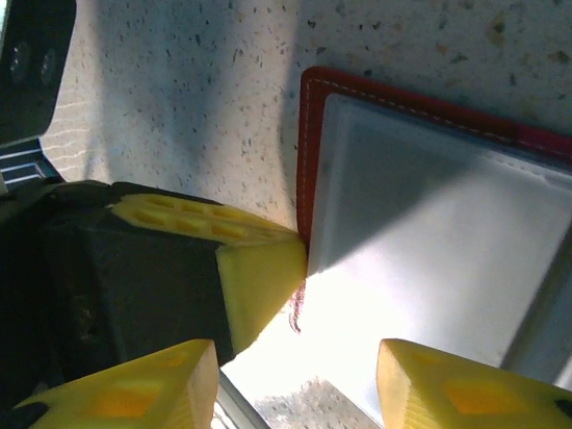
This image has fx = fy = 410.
Depth of the point at x=240, y=400 minus depth of the point at x=257, y=24? A rough figure will do.
approximately 12 cm
farther from camera: the point at x=83, y=168 than the point at x=235, y=157? Reply YES or NO.
YES
Is it more than 10 cm from the camera to the point at x=505, y=29? Reply YES or NO.
NO
Give me the depth of the point at x=73, y=151. A rough figure will do.
approximately 37 cm
